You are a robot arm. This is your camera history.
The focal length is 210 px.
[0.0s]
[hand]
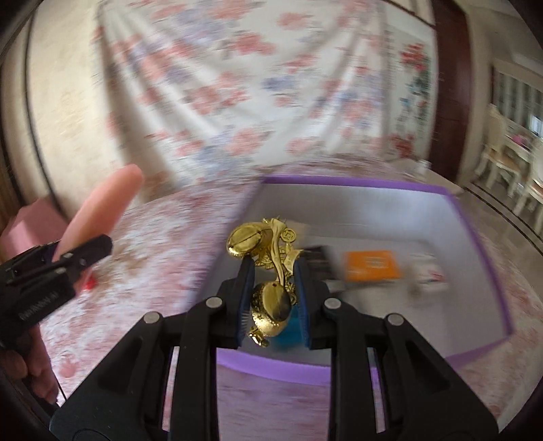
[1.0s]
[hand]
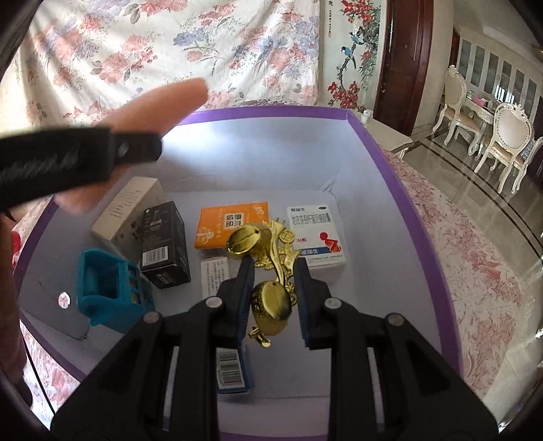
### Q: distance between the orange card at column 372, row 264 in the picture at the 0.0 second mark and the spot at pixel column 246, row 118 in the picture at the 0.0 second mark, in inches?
Close to 25.3 inches.

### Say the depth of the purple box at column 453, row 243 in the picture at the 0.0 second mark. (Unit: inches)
About 8.5 inches from the camera.

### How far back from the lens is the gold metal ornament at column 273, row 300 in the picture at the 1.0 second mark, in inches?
Somewhere near 4.1 inches.

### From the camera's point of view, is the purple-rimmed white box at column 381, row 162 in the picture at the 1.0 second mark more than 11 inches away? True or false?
False

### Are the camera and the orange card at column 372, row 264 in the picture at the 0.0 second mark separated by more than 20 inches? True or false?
False

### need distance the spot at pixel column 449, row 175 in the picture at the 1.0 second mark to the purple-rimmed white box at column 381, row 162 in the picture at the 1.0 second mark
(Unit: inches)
About 93.3 inches.

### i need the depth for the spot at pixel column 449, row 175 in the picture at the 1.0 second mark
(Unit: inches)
Approximately 64.5 inches.

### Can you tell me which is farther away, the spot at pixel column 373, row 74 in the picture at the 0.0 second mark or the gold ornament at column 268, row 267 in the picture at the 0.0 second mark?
The more distant is the spot at pixel column 373, row 74 in the picture at the 0.0 second mark.

